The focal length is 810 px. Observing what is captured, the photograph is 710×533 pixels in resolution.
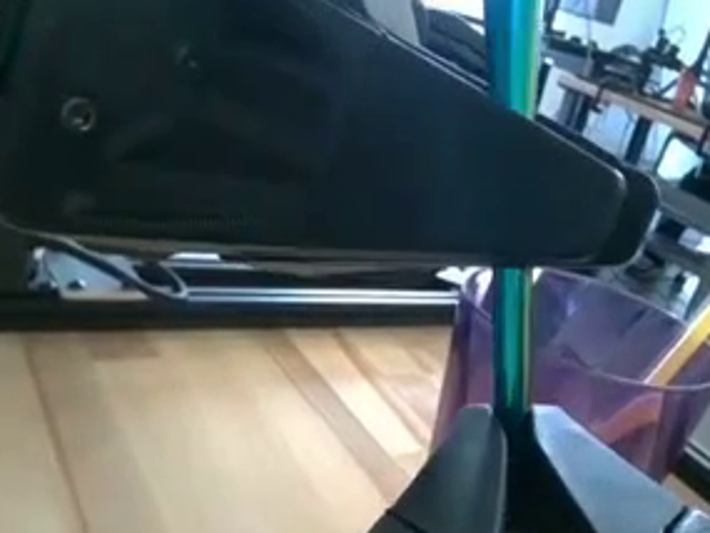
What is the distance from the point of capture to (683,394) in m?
0.22

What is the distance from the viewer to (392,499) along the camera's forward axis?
16.08 inches

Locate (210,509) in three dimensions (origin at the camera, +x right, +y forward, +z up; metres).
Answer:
(-0.065, 0.373, -0.111)

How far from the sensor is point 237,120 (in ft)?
0.37

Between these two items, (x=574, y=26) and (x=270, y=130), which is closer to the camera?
(x=270, y=130)

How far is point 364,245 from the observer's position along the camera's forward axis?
0.11 metres

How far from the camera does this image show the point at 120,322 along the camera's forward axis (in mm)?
511

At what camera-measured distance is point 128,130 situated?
0.11 metres

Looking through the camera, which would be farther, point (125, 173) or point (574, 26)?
point (574, 26)

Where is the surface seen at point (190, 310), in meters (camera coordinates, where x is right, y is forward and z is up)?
(-0.103, 0.530, -0.028)

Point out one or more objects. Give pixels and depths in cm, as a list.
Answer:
- green-handled utensil (514,21): 9.2 cm

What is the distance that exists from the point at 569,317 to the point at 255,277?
0.34m

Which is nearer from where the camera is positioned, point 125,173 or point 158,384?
point 125,173

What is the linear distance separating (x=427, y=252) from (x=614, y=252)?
0.03 m

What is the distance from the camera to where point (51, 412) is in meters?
0.42

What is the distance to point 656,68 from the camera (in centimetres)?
368.2

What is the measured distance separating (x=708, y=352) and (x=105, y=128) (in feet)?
0.70

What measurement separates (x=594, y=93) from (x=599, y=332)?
3.55 meters
